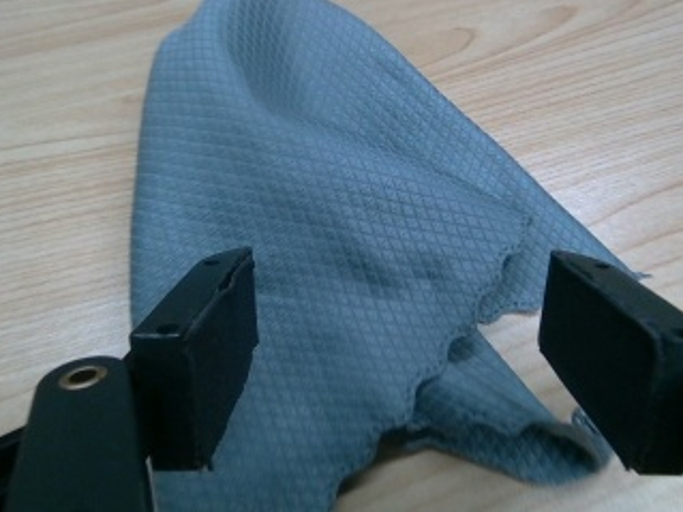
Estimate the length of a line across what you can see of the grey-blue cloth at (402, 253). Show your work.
Real span ≈ 13.8 cm
Edge pixels: (133, 253), (609, 253)
Span in pixels = 609 − 133 = 476 px
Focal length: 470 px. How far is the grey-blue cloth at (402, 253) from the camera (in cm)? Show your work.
Distance from the camera = focal length × real span ÷ span in pixels = 470 × 13.8 ÷ 476 = 13.6 cm
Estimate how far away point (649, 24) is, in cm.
20.1
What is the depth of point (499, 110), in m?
0.173
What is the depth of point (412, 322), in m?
0.111
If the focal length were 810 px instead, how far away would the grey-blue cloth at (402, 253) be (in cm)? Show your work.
Distance from the camera = focal length × real span ÷ span in pixels = 810 × 13.8 ÷ 476 = 23.5 cm
